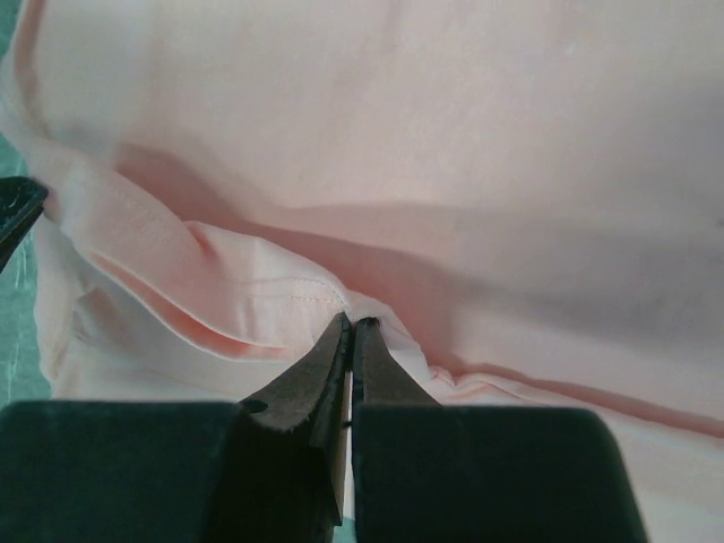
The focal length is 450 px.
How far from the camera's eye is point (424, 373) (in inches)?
7.82

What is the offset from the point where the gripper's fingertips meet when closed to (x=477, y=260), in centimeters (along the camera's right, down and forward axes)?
(4.9, -2.2, 3.4)

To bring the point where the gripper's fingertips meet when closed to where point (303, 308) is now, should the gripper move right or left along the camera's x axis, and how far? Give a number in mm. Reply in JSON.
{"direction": "left", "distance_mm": 24}

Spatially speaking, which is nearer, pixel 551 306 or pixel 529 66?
pixel 529 66

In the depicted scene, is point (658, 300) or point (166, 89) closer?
point (658, 300)

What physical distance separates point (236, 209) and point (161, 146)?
52 mm

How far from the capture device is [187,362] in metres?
0.260

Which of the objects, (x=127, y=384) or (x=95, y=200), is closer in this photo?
(x=95, y=200)

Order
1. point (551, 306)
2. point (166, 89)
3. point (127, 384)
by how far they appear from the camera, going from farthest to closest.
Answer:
point (127, 384), point (166, 89), point (551, 306)

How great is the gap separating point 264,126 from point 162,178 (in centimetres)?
6.9

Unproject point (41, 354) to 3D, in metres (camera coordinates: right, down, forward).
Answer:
(-0.223, 0.058, 0.298)

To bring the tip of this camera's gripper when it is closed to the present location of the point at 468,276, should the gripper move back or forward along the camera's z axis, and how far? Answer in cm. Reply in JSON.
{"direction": "forward", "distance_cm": 3.7}

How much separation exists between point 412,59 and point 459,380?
0.448 ft

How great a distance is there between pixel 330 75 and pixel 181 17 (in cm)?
7.8

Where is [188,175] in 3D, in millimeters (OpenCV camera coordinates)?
(-91, -47, 222)

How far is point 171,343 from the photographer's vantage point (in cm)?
26.0

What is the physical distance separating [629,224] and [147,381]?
0.274 metres

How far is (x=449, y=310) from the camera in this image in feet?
0.637

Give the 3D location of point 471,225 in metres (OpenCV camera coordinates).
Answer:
(0.041, -0.018, 0.180)

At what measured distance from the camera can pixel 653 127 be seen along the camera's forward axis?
148 mm

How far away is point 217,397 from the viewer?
0.258 metres

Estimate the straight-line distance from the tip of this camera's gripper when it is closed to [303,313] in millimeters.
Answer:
51

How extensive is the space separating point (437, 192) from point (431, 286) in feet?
0.134

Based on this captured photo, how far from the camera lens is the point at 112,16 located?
0.689ft

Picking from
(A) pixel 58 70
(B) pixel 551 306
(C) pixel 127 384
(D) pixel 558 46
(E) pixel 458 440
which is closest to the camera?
(E) pixel 458 440

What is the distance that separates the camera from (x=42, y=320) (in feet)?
0.960

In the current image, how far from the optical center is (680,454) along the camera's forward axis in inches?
6.98
